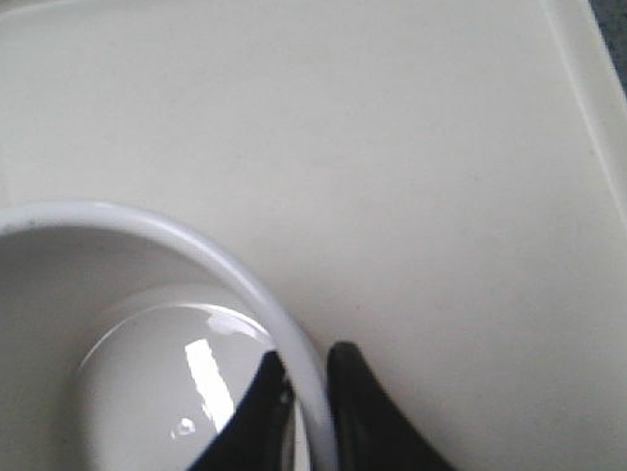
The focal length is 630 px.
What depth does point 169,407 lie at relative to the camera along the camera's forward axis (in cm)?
19.5

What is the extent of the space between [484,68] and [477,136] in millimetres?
25

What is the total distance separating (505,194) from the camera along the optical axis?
212mm

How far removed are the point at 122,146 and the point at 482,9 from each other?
5.27 inches

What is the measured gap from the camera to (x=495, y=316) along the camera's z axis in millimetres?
204

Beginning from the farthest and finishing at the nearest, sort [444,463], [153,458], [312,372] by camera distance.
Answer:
1. [153,458]
2. [312,372]
3. [444,463]

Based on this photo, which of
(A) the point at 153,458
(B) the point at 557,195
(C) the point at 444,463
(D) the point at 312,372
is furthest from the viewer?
(B) the point at 557,195

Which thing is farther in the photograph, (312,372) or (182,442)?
(182,442)

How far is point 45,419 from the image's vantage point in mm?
176

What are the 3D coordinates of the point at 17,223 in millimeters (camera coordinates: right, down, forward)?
(-55, -2, 117)

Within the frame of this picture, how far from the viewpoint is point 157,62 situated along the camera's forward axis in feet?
0.700

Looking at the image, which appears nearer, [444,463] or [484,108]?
[444,463]

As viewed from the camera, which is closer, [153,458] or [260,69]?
[153,458]

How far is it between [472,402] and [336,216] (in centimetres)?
7.2

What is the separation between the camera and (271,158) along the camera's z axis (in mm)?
210

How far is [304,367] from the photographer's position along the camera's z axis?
0.339 ft

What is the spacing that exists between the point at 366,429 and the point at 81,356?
0.129 meters

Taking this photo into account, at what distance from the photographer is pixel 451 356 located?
20.1cm

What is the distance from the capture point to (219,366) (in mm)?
200

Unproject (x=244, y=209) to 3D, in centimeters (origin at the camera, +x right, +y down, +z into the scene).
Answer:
(-2.3, -0.8, 20.6)

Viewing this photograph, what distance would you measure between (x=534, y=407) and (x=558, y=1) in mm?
138

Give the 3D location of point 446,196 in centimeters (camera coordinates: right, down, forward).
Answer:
(4.4, -1.3, 21.0)

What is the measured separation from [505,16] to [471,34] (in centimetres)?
1.4
